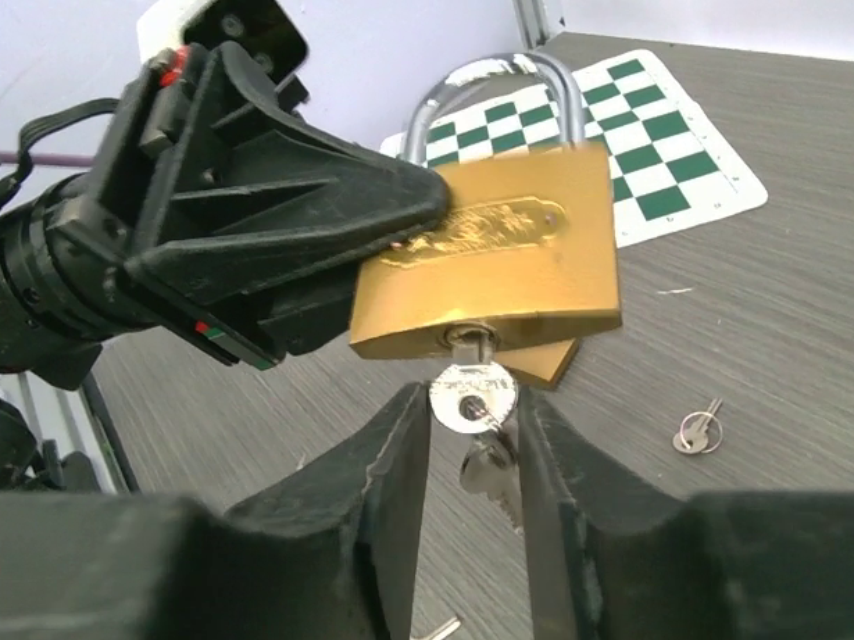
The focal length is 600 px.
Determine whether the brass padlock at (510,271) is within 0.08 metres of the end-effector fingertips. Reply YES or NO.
YES

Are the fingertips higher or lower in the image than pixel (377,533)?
In the image, the fingertips appear higher than pixel (377,533).

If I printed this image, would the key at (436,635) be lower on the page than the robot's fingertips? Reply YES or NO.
YES.

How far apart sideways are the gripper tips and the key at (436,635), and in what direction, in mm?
My estimate is 21 millimetres to the left.

